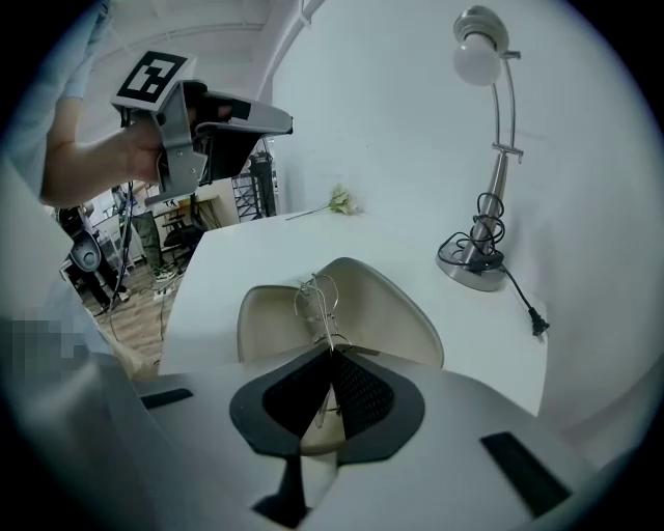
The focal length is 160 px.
Input: Work out which of pixel (x=477, y=280) and pixel (x=377, y=366) is closer to the camera.
A) pixel (x=477, y=280)
B) pixel (x=377, y=366)
Output: B
Input: What's the camera's distance to pixel (x=285, y=266)?
A) 6.2 in
B) 20.6 in
C) 11.3 in
D) 3.4 in
Output: C
Input: Taking pixel (x=236, y=267) as the closer one, how much farther is pixel (x=352, y=146)?
A) 4.6 in
B) 2.1 in
C) 10.0 in
Output: C
Input: is pixel (x=461, y=258) more distant from the lens than pixel (x=446, y=302)
A) Yes
B) No
Output: A
